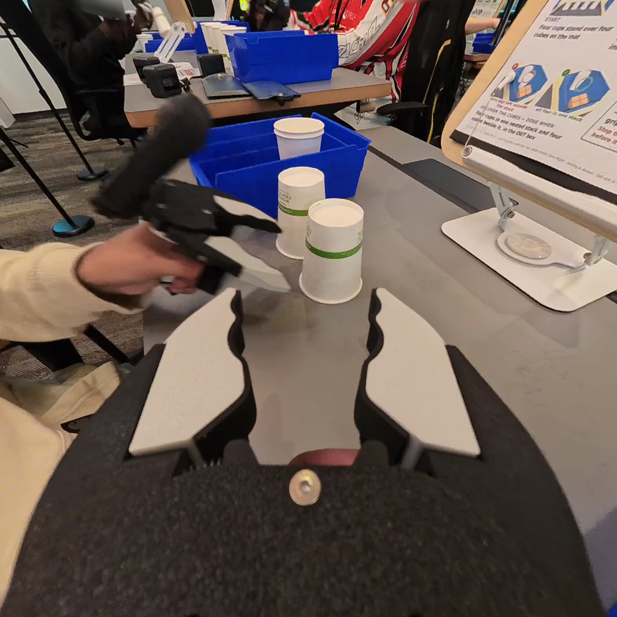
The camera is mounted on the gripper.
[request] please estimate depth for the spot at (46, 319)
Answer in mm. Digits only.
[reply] 295
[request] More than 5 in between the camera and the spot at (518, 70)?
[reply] yes
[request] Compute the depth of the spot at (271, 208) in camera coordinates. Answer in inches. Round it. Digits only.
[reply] 18
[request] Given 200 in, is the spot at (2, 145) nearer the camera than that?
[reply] yes
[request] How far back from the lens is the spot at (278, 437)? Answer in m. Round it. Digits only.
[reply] 0.24
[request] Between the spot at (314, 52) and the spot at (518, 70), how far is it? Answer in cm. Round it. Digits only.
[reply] 69
